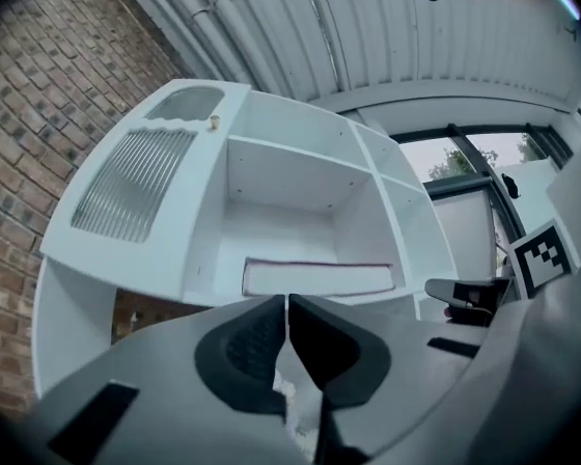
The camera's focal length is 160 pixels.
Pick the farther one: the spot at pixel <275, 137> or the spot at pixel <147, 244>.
the spot at pixel <275, 137>
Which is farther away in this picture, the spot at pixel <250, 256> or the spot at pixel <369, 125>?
the spot at pixel <369, 125>
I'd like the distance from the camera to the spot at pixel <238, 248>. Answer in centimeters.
47.8 centimetres
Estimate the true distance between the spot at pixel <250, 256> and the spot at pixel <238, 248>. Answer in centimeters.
4.7 centimetres
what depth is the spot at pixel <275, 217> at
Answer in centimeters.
55.4 centimetres
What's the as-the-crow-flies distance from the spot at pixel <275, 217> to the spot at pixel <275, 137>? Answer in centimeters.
36.4 centimetres
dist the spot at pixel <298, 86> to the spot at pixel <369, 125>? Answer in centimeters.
79.4 centimetres
